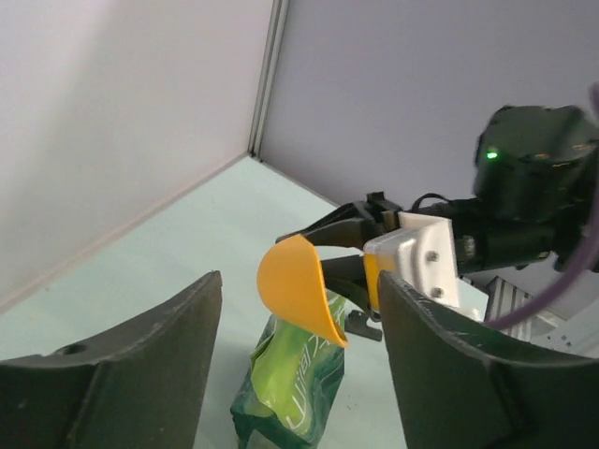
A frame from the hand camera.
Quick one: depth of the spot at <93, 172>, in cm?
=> Around 58.9 cm.
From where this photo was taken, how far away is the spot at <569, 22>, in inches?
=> The camera is 23.4 in from the spot at <569, 22>.
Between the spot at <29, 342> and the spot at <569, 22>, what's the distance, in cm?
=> Straight line: 98.0 cm.
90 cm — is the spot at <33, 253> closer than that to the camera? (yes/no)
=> Yes
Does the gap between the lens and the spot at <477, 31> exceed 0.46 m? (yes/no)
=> Yes
